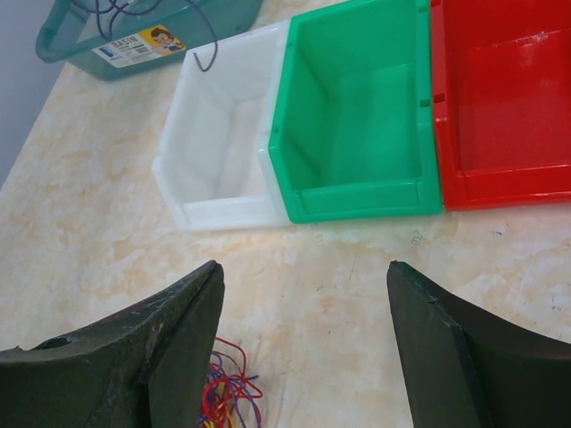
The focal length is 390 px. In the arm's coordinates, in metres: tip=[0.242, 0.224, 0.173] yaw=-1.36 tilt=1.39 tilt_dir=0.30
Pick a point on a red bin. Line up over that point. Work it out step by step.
Red bin: at (551, 74)
Spot straight below the gripper: (403, 342)
Gap right in the image ≈ 0.145 m
Gap up in the image ≈ 0.195 m
Image right, in the arm's axes = (cos(yaw), sin(yaw)) = (cos(-1.36), sin(-1.36)) = (0.209, -0.978)
Image up, in the arm's axes = (-sin(yaw), cos(yaw)) = (0.978, 0.209)
Move = gap right · image right + gap up · image up = 0.145 · (0.209, -0.978) + 0.195 · (0.978, 0.209) = (0.221, -0.101) m
Target = tip + move = (0.242, 0.224) + (0.221, -0.101) = (0.463, 0.123) m
Distance to move = √(0.221² + (-0.101)²) = 0.243 m
Lined up before the move (within 0.02 m)? 0.243 ≥ 0.02, so no
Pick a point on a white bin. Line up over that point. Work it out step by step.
White bin: at (212, 164)
Spot straight below the gripper: (403, 342)
Gap right in the image ≈ -0.174 m
Gap up in the image ≈ 0.189 m
Image right, in the arm's axes = (cos(yaw), sin(yaw)) = (cos(-1.36), sin(-1.36)) = (0.209, -0.978)
Image up, in the arm's axes = (-sin(yaw), cos(yaw)) = (0.978, 0.209)
Move = gap right · image right + gap up · image up = -0.174 · (0.209, -0.978) + 0.189 · (0.978, 0.209) = (0.148, 0.210) m
Target = tip + move = (0.242, 0.224) + (0.148, 0.210) = (0.390, 0.434) m
Distance to move = √(0.148² + 0.210²) = 0.257 m
Lined up before the move (within 0.02 m)? 0.257 ≥ 0.02, so no
